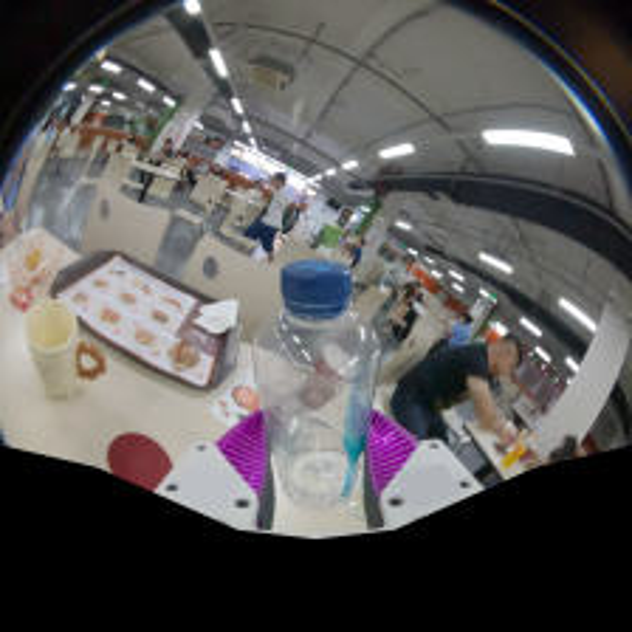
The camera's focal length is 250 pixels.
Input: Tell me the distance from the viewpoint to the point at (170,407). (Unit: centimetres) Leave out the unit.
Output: 29
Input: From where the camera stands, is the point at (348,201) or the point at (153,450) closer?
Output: point at (153,450)
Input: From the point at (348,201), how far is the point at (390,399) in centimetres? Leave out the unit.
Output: 724
